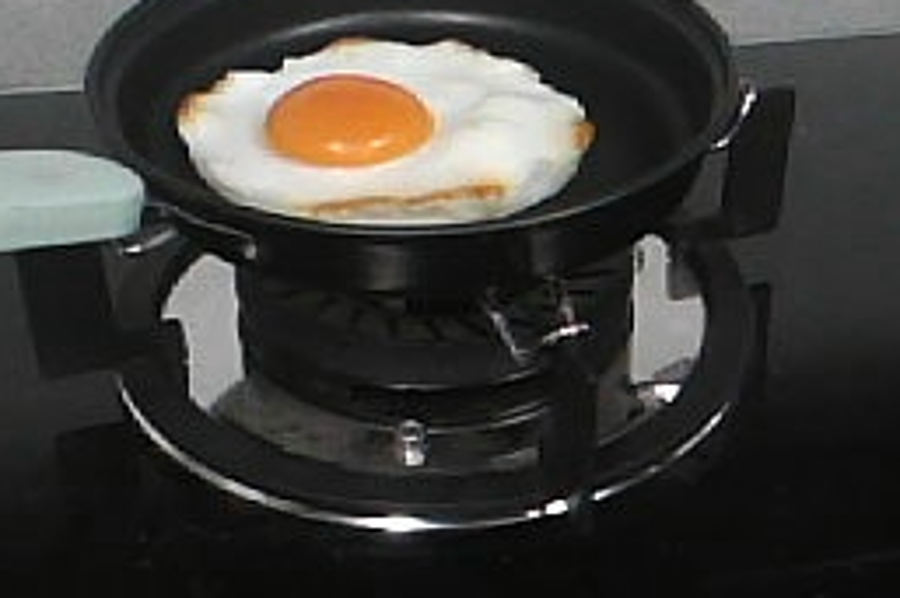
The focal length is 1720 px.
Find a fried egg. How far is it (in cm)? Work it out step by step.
Location: (369, 127)
Opposite edges: (180, 131), (593, 131)
Apparent span = 593 - 180 = 413 px
Real span: about 10.6 cm
Depth = focal length * real span / apparent span = 1720 * 10.6 / 413 = 44.1 cm
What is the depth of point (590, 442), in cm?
43.9
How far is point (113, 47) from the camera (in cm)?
44.5
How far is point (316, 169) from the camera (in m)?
0.430
